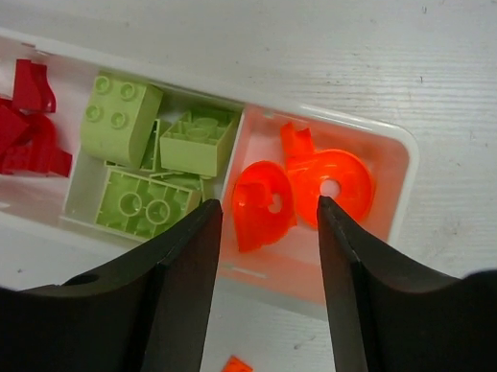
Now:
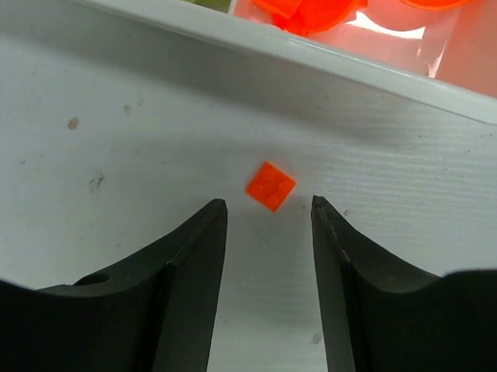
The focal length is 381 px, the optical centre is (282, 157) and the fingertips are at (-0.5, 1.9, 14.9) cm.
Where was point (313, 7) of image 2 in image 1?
[265, 226]
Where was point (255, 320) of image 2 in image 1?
out of view
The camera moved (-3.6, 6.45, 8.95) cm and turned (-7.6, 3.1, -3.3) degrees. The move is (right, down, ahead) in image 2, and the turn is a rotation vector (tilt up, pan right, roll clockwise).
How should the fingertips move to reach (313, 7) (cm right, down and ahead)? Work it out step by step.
Same point in image 1: (265, 226)
Lens distortion: small
With the camera's turn undone = (265, 226) rotated by (7.6, -3.1, 3.3) degrees = (242, 173)
Disparity in y = 173 - 7 = 166 px
Pixels from centre = 173 - 157 = 16 px
Depth = (focal length · move down - pixels from centre · move ahead) / disparity = (381 · 6.45 - 16 · 8.95) / 166 = (2457.45 - 143.2) / 166 = 2314.25 / 166 = 13.9 cm
Right of the camera = (x - centre x) · depth / focal length = (313 - 282) · 13.9 / 381 = 1.1 cm
Down from the camera = (y - centre y) · depth / focal length = (7 - 157) · 13.9 / 381 = -5.5 cm
From the fingertips = (right, down, depth) - fingertips = (1.1, -5.5, 13.9) - (-0.5, 1.9, 14.9) = (1.6, -7.4, -1.0) cm
Would closing now pinch that exact spot? no
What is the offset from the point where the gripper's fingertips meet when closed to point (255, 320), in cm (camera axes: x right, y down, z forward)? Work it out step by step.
Same point in image 1: out of view, so can't triangulate
Depth by eye ≈ 17.1 cm
Right of the camera = (x - centre x) · depth / focal length = (255 - 282) · 17.1 / 381 = -1.2 cm
Down from the camera = (y - centre y) · depth / focal length = (320 - 157) · 17.1 / 381 = 7.3 cm
From the fingertips = (right, down, depth) - fingertips = (-1.2, 7.3, 17.1) - (-0.5, 1.9, 14.9) = (-0.7, 5.4, 2.2) cm
Would closing now pinch that exact spot? no
